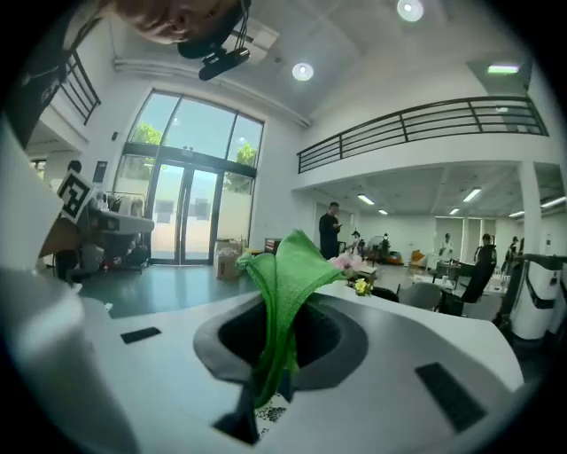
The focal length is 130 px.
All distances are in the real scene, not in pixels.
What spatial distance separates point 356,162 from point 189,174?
12.091ft

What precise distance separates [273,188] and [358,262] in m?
3.387

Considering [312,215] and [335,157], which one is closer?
[335,157]

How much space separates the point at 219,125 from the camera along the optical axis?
2883 mm

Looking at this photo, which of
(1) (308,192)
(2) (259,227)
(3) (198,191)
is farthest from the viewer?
(1) (308,192)

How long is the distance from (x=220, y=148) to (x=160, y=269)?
10.316ft

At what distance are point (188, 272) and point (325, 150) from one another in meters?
4.418

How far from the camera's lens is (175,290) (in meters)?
1.633

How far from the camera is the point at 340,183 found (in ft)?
11.609

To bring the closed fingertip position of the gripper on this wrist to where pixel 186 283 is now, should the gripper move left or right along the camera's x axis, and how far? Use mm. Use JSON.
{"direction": "left", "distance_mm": 1668}

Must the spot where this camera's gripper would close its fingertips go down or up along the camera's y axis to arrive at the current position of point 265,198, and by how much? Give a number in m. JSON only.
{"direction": "up", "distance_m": 0.764}

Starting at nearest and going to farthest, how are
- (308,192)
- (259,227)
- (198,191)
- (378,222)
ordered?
(198,191), (259,227), (308,192), (378,222)

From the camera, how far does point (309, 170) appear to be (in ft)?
11.224

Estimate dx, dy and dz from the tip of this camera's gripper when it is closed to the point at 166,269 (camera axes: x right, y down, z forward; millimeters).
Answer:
(-2446, 889, 2110)

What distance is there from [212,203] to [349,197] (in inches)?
180.94

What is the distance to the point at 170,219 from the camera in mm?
2469

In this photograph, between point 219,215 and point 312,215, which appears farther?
point 312,215

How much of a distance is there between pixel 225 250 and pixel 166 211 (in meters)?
1.616

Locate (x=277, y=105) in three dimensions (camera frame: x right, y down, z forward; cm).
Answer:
(-12.7, -344.8, 312.1)

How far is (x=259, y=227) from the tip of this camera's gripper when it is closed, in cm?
342.4

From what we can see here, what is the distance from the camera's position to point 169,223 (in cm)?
246.3

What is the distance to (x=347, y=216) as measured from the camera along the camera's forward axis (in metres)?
5.996

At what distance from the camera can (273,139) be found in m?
3.518

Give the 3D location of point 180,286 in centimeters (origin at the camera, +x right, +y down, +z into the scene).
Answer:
(-168.4, 103.1, 177.3)

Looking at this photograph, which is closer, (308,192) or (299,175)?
(299,175)

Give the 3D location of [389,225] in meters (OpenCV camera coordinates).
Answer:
(5.078, 0.051, 5.325)

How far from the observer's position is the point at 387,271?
4072 mm
